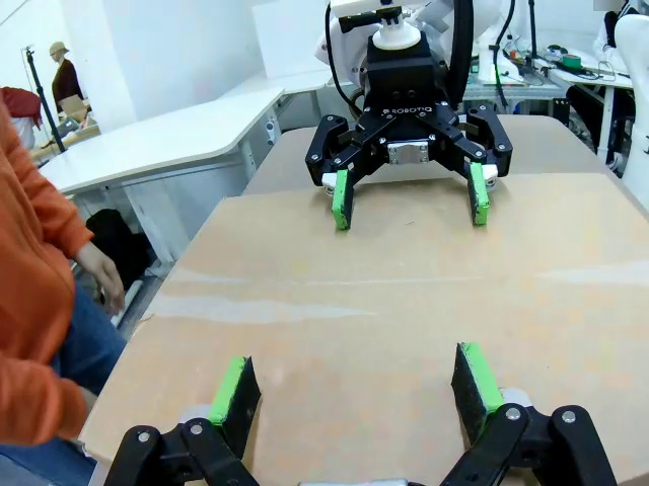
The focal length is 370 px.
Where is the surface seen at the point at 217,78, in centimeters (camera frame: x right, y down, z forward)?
(-65.9, -104.8, 203.2)

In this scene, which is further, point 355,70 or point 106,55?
point 106,55

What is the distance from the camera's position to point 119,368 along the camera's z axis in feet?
0.539

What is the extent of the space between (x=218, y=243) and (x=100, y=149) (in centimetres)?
117.6

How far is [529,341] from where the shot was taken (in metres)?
0.139

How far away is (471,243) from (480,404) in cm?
13.2

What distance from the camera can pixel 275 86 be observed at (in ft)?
5.209

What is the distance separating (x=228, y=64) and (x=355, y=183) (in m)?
2.318

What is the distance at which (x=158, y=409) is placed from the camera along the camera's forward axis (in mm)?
143

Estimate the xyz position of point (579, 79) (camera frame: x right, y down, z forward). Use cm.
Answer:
(111.2, -73.9, 120.6)

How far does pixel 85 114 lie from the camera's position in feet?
6.157

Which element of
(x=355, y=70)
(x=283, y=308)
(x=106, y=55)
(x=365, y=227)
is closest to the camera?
(x=283, y=308)

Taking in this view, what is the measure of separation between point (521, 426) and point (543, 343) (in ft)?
0.226

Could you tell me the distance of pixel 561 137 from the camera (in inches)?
21.69

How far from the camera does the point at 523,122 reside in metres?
0.624

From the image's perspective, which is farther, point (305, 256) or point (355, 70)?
point (355, 70)

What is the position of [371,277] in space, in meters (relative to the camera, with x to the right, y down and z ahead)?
(0.027, 0.017, 0.207)

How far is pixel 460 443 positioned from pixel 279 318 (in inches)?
4.28

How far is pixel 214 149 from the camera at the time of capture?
775 millimetres

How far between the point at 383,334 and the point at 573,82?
1.675m

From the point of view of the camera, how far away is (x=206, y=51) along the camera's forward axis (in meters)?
1.905

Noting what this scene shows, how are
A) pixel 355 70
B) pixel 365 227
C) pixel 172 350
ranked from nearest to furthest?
pixel 172 350 < pixel 365 227 < pixel 355 70

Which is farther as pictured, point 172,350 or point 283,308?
point 283,308
